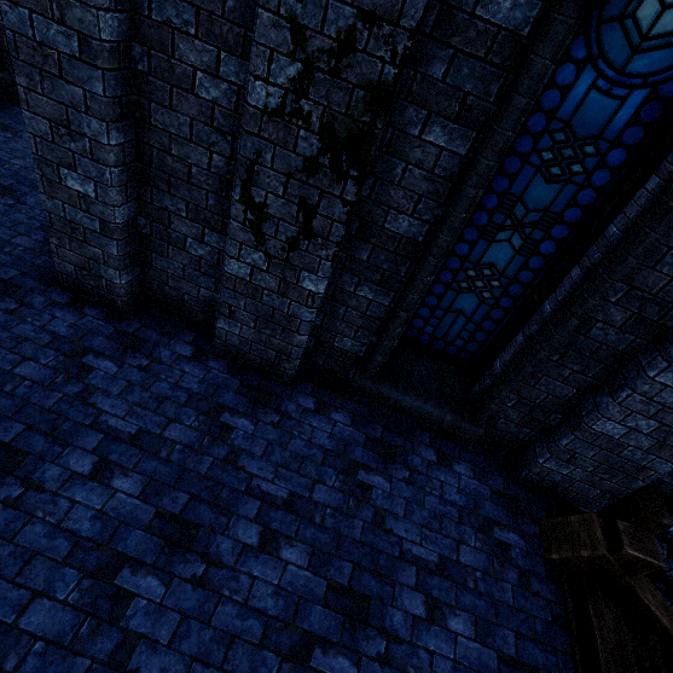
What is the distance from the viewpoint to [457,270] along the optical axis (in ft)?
12.7

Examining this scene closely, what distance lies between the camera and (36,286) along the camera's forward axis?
14.5 feet

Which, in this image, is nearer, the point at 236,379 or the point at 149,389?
the point at 149,389

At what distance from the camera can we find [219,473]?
354 centimetres

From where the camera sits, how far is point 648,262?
2939 millimetres

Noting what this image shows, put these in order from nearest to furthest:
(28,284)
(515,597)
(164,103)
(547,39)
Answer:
(547,39), (164,103), (515,597), (28,284)

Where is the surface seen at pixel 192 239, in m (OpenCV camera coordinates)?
(-1.46, -0.99, 3.97)

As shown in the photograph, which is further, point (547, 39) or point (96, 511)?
point (96, 511)

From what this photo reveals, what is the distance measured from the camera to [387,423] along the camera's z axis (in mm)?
4511

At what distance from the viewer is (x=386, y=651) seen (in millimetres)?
2955

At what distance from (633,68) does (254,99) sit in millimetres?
2666

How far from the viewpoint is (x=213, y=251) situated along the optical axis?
399cm

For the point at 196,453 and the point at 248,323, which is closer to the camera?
the point at 196,453

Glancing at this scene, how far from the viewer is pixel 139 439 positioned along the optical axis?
11.6 feet

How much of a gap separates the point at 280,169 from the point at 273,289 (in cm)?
112

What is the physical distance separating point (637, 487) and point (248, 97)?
518 centimetres

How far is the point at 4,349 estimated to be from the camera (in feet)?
12.4

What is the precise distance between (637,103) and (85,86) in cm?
414

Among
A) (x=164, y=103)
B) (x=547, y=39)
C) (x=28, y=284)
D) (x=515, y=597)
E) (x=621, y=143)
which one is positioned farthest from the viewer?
(x=28, y=284)

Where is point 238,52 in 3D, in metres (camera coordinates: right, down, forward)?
(-0.72, -2.10, 2.84)

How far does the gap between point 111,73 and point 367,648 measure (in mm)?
4757

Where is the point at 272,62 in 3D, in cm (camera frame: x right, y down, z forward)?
(-42, -183, 256)

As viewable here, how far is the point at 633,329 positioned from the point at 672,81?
186cm
